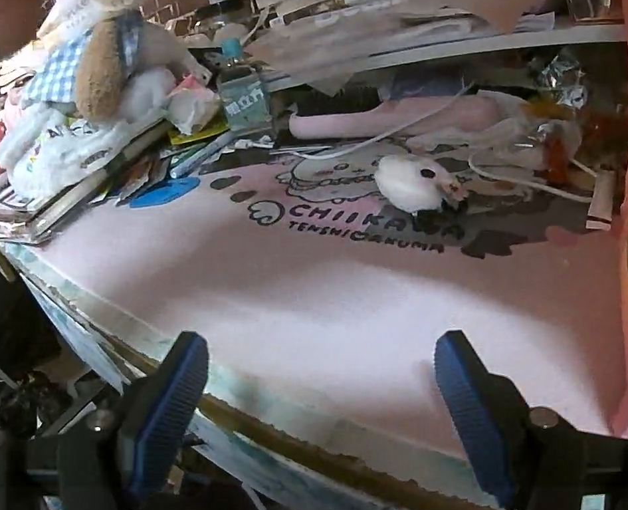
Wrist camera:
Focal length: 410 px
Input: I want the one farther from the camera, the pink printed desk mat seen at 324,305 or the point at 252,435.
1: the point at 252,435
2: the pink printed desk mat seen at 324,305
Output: 2
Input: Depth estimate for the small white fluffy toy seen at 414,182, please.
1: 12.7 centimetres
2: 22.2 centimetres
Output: 2
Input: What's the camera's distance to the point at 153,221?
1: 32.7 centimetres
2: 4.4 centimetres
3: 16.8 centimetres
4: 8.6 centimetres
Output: 1
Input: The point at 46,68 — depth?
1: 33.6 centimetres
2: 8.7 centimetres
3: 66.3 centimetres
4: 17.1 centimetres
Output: 1
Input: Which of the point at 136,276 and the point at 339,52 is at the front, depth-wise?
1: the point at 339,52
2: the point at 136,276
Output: 2
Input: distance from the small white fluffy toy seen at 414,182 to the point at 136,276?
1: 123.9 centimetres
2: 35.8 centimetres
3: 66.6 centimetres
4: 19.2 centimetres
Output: 4
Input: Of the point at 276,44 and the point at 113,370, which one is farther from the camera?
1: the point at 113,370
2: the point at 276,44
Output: 2
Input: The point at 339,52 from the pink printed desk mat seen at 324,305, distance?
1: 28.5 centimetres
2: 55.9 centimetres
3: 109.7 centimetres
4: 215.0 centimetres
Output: 1
